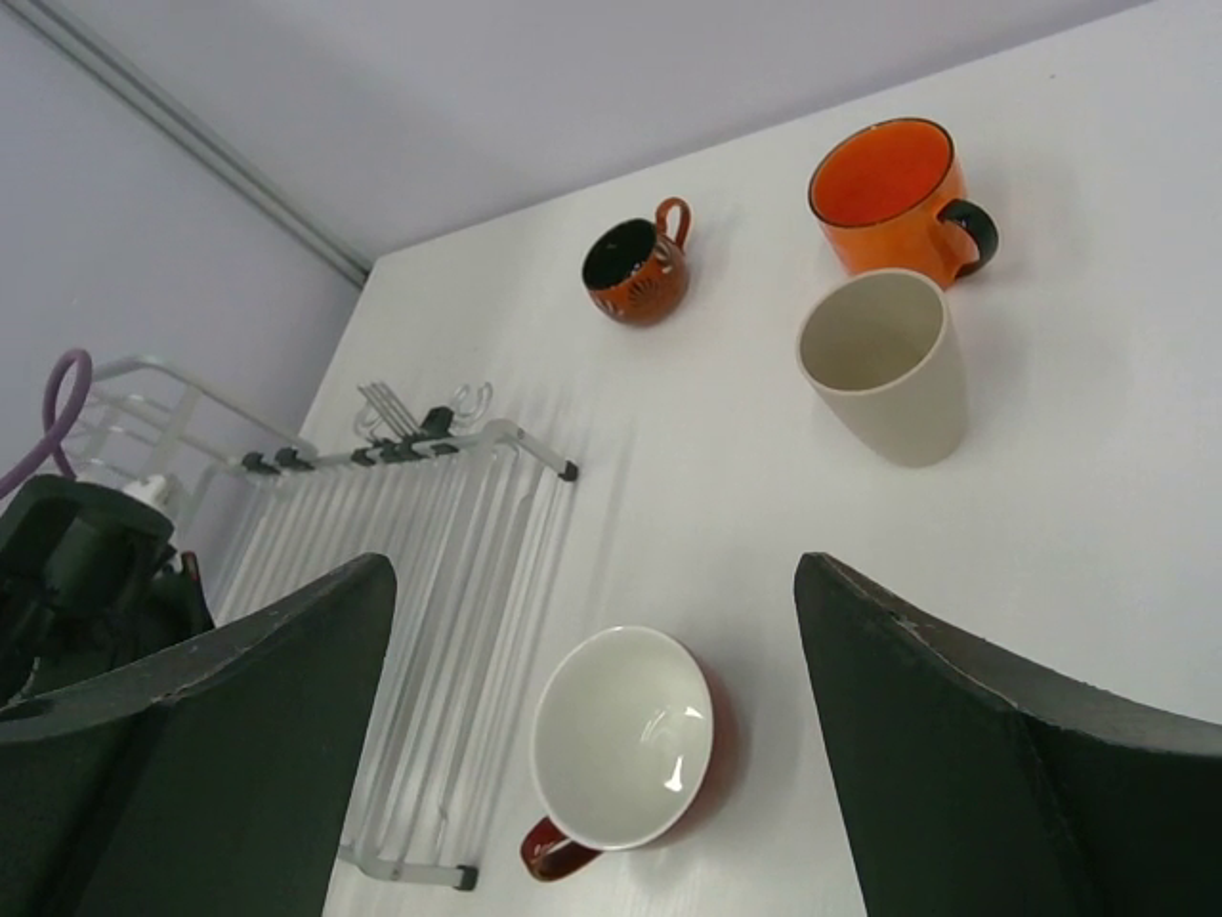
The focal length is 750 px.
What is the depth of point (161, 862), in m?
0.07
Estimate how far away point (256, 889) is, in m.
0.09
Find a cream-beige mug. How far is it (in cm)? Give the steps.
Pixel: (881, 358)
Edge pixels: (857, 277), (909, 465)
Span in the image = sqrt((909 - 857)^2 + (465 - 277)^2) = 195 px
Physical span ≈ 11.3 cm
Distance = focal length * physical span / span in the image = 750 * 11.3 / 195 = 43.5 cm
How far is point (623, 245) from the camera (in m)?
0.63
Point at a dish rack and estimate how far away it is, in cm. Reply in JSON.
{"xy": [464, 507], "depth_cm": 62.7}
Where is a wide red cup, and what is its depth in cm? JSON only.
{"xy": [634, 749], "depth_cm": 44.5}
